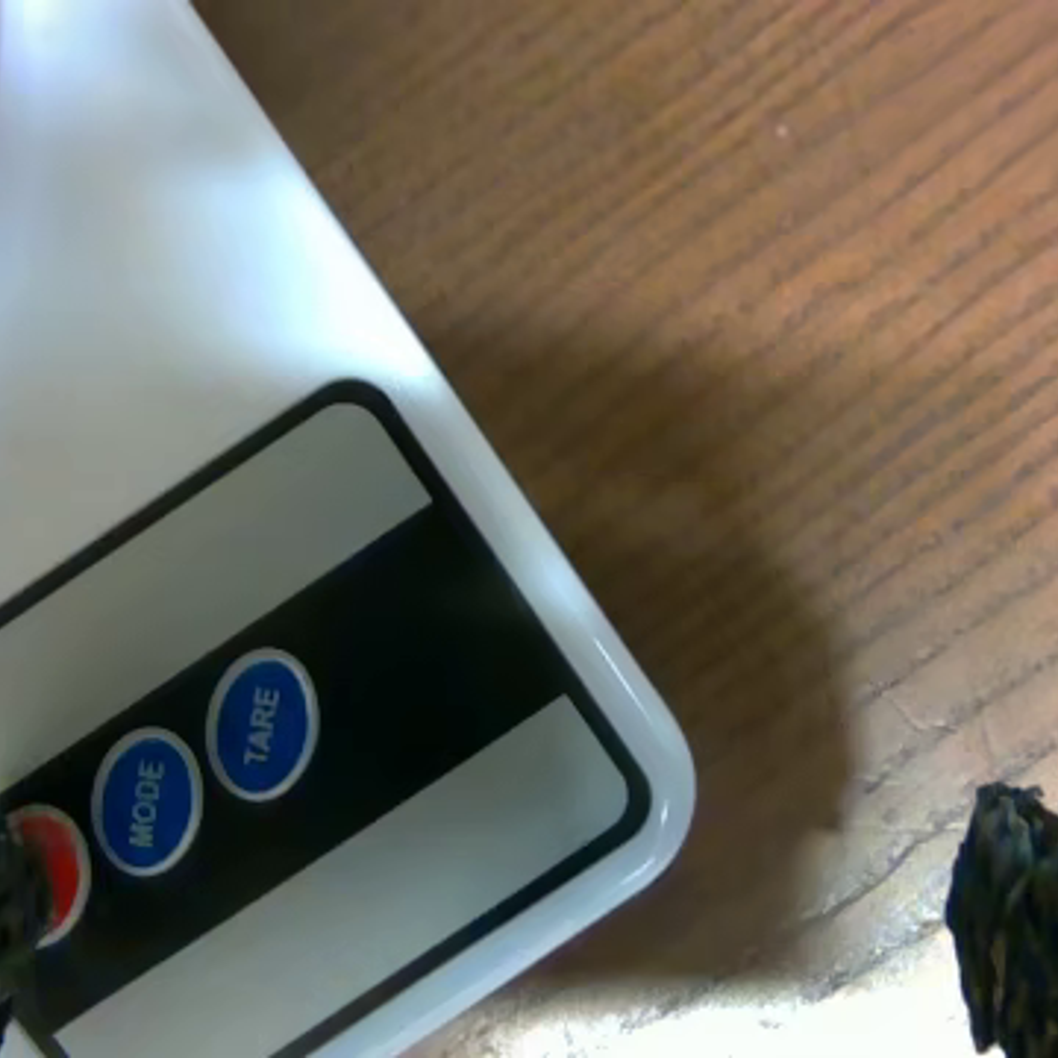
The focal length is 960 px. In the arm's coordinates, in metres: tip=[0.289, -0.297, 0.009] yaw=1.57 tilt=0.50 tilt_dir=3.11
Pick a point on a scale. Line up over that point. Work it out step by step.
Scale: at (157, 598)
Where the gripper would land: (490, 858)
Error right in the image ≈ -0.033 m
Error up in the image ≈ 0.027 m
Image right, in the arm's axes = (cos(yaw), sin(yaw)) = (cos(1.57), sin(1.57)) = (0.001, 1.000)
Image up, in the arm's axes = (-sin(yaw), cos(yaw)) = (-1.000, 0.001)
Move = error right × image right + error up × image up = -0.033 × (0.001, 1.000) + 0.027 × (-1.000, 0.001) = (-0.027, -0.033) m
Target = tip + move = (0.289, -0.297) + (-0.027, -0.033) = (0.262, -0.330) m
Length of the move = √((-0.027)² + (-0.033)²) = 0.043 m
Lined up before the move (within 0.02 m)? 0.043 ≥ 0.02, so no
